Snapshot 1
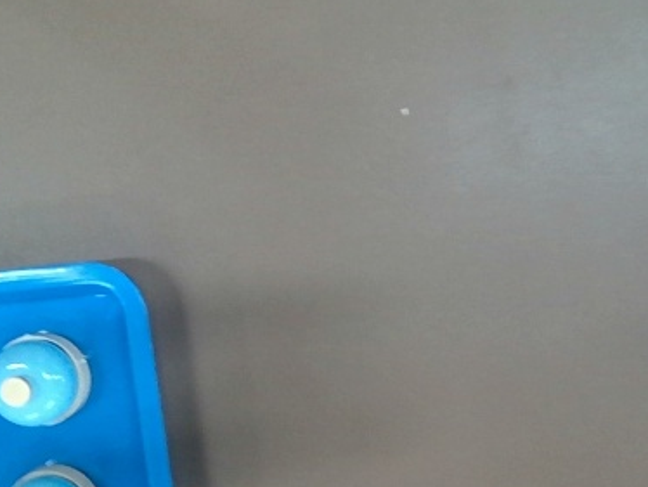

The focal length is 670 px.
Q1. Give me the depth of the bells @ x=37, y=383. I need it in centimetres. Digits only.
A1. 44.2

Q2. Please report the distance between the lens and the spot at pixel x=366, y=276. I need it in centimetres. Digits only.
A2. 46.0

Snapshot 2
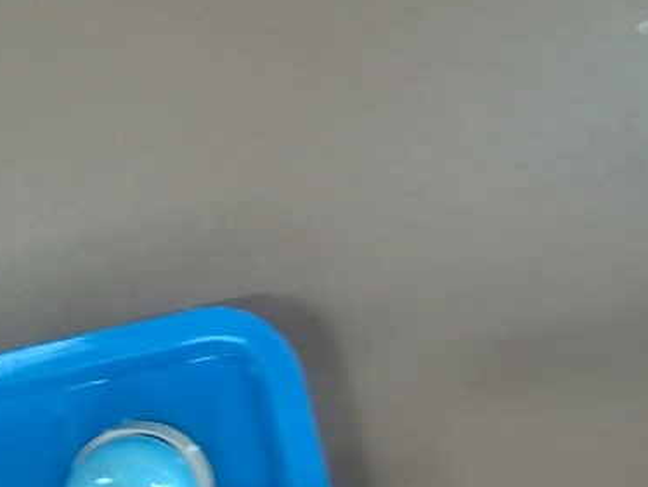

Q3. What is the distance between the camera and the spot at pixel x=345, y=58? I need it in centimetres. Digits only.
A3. 31.0

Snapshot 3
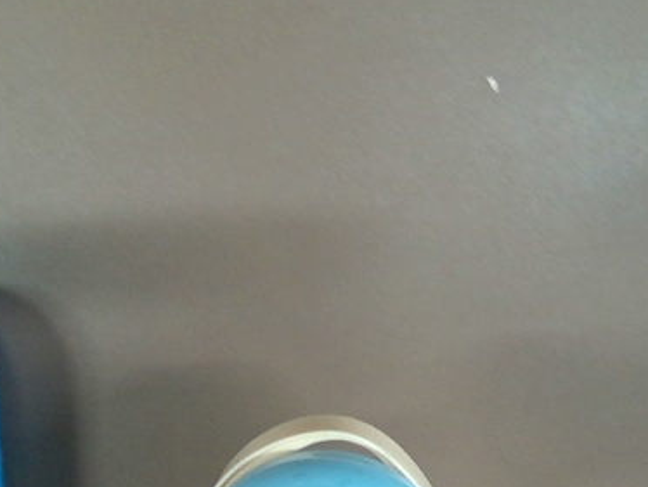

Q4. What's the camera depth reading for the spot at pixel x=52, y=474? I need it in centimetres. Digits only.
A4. 27.4

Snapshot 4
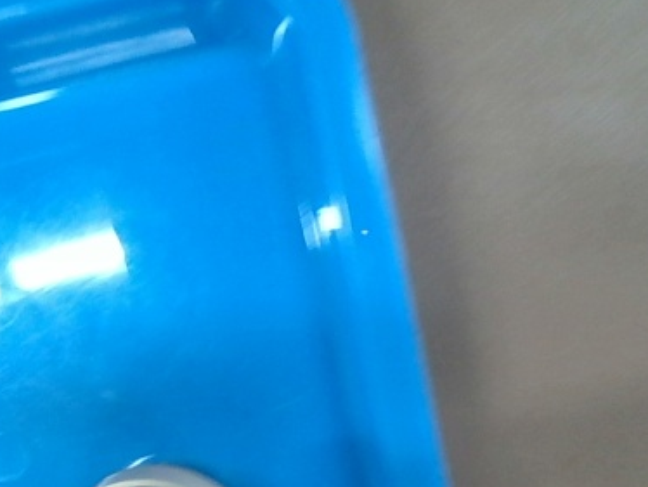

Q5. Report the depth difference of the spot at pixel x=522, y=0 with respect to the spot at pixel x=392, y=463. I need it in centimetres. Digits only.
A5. 2.7

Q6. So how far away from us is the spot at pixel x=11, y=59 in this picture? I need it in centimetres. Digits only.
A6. 19.9

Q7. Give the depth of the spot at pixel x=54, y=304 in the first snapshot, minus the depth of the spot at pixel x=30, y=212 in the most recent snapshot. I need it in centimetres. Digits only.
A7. 26.2

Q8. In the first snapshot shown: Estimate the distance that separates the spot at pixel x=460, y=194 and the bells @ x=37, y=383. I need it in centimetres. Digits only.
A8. 30.6

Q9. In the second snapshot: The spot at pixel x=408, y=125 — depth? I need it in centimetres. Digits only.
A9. 30.8

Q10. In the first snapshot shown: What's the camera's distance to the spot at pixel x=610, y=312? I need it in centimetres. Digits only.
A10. 44.8

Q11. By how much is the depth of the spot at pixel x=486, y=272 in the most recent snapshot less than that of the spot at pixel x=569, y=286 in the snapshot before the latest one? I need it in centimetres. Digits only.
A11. 6.1

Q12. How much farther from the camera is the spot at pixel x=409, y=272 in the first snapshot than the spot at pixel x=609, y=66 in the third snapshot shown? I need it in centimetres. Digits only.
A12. 20.2

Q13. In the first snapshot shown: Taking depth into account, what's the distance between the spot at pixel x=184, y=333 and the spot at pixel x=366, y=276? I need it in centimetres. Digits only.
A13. 13.3

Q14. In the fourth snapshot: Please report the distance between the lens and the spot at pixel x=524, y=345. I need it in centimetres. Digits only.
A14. 19.9

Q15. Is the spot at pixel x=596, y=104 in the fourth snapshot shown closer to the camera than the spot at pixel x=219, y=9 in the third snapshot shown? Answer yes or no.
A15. Yes

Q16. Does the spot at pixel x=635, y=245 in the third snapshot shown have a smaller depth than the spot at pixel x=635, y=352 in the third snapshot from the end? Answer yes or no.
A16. Yes

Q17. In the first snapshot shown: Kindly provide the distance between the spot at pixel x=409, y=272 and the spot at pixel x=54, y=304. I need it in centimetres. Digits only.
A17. 24.8

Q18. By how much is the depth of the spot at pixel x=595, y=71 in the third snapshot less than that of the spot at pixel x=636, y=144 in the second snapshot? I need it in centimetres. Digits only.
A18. 4.5

